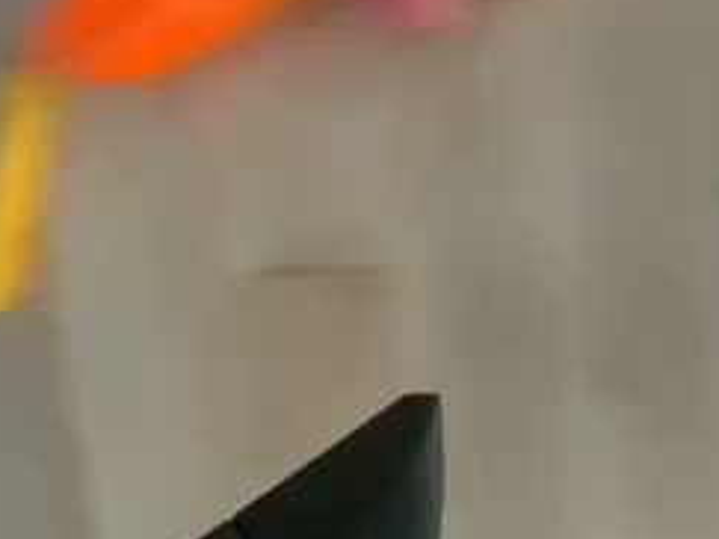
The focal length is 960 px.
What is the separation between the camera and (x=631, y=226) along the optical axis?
0.750 feet

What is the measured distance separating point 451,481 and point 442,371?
2.8 centimetres

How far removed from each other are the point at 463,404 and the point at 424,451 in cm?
15.3

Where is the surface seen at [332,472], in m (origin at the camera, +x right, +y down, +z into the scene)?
(-0.002, 0.018, 0.086)

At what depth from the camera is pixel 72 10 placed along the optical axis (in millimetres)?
235

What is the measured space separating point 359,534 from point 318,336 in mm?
180

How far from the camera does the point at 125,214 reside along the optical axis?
0.267m

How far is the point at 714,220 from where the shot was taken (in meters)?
0.222

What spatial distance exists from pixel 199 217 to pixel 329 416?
6.1cm

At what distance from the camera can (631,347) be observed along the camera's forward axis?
0.229m

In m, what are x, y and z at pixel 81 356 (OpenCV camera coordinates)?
(-0.070, 0.023, 0.271)

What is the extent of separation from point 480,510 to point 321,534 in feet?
0.577

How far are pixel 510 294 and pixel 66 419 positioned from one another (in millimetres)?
122

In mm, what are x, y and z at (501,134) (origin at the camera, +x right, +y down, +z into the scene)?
(35, -33, 238)

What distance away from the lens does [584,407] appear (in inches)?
9.17

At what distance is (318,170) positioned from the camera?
25.2 centimetres

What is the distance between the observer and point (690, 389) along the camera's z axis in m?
0.225

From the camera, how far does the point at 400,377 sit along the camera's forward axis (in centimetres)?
24.7
